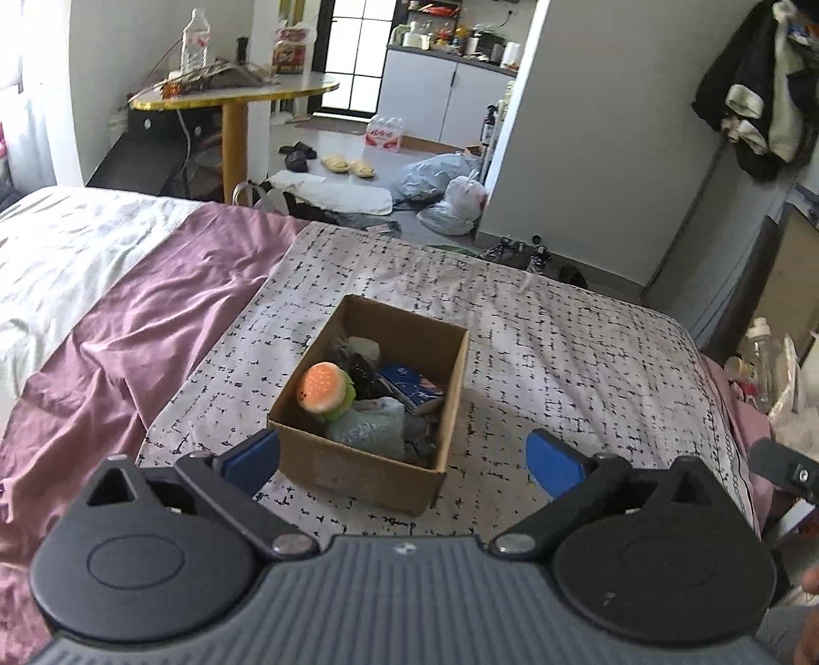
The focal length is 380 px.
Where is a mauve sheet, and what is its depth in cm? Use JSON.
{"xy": [128, 333], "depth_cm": 44.0}
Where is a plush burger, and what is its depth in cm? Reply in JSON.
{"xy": [325, 392], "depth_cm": 31.1}
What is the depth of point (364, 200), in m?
1.711
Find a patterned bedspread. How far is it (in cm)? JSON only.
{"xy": [563, 358], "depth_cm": 55.1}
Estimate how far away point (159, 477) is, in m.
0.077
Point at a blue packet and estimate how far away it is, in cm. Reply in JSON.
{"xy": [412, 392], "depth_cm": 40.9}
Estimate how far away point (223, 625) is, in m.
0.037
